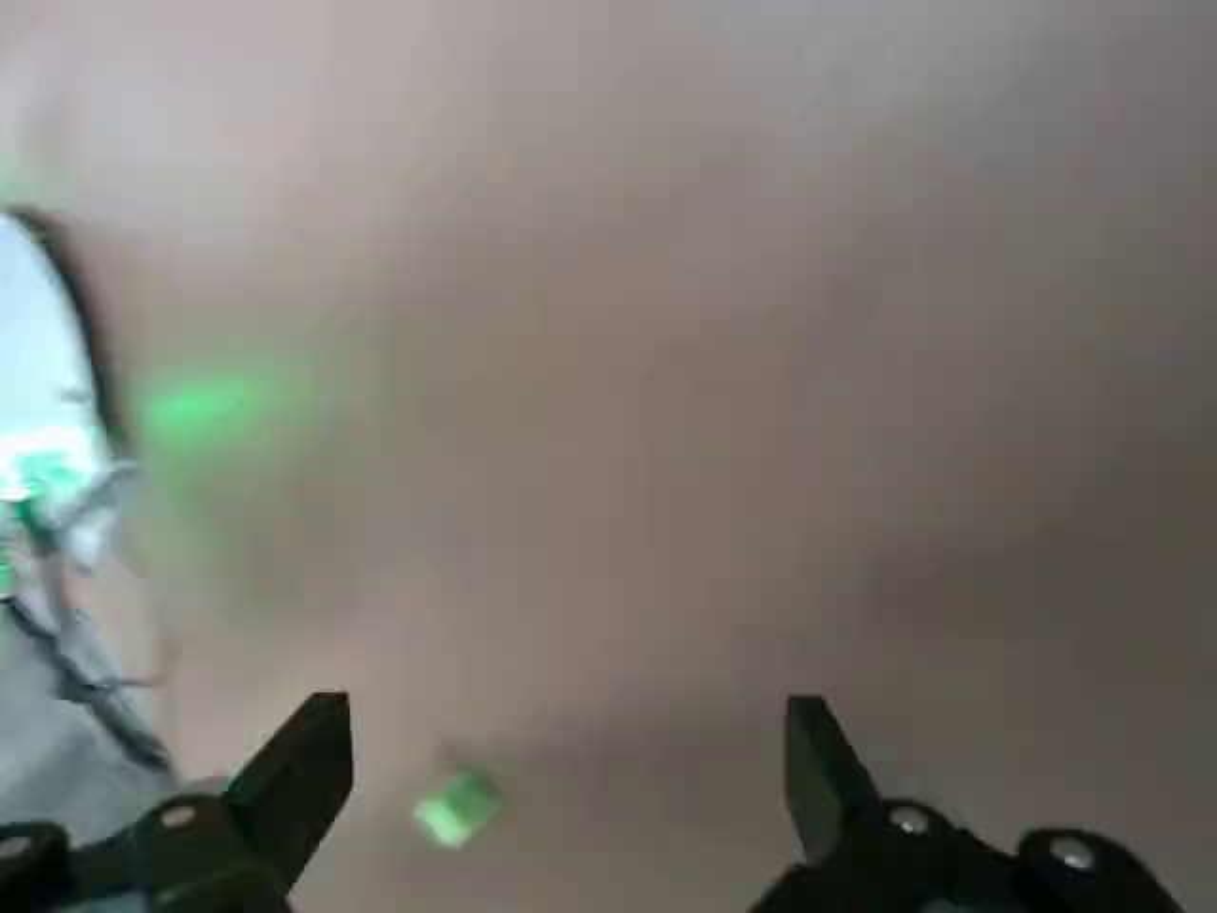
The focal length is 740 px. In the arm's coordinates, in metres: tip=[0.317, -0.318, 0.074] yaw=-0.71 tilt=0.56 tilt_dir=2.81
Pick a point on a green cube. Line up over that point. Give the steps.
Green cube: pixel (459, 809)
Going straight down, the gripper lands at: (719, 566)
Offset right in the picture: about -0.120 m
Offset up in the picture: about -0.150 m
Picture right, in the arm's axes = (cos(yaw), sin(yaw)) = (cos(-0.71), sin(-0.71)) = (0.758, -0.652)
Picture up, in the arm's axes = (-sin(yaw), cos(yaw)) = (0.652, 0.758)
Move = offset right * picture right + offset up * picture up = -0.120 * (0.758, -0.652) + (-0.150) * (0.652, 0.758) = (-0.189, -0.035) m
Goal = tip + move = (0.317, -0.318) + (-0.189, -0.035) = (0.128, -0.353) m
Distance to move = sqrt((-0.189)^2 + (-0.035)^2) = 0.192 m
Lined up already (within 0.02 m)? 0.192 >= 0.02, so no
